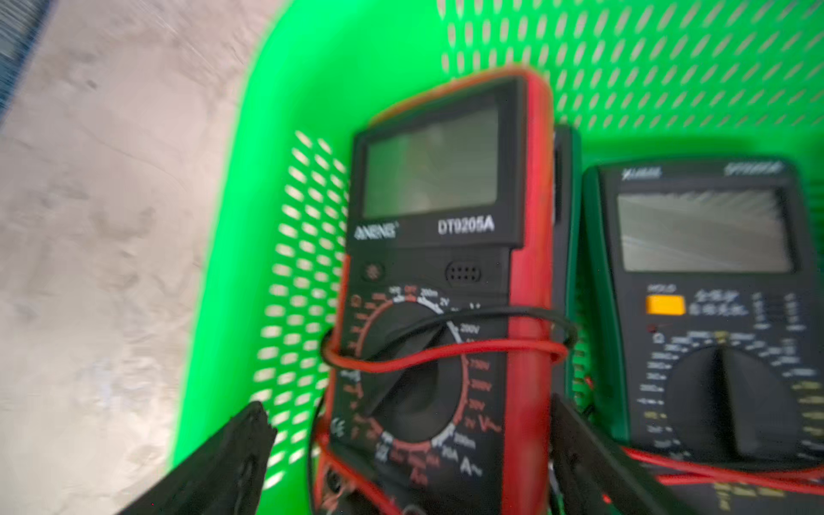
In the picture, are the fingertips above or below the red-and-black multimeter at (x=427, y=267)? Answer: In the picture, the fingertips are below the red-and-black multimeter at (x=427, y=267).
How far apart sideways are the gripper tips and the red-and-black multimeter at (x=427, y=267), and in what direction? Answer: Approximately 7 millimetres to the right.
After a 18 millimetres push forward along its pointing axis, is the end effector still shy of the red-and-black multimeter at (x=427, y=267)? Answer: Yep
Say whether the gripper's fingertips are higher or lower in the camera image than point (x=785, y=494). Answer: The gripper's fingertips are higher in the camera image.
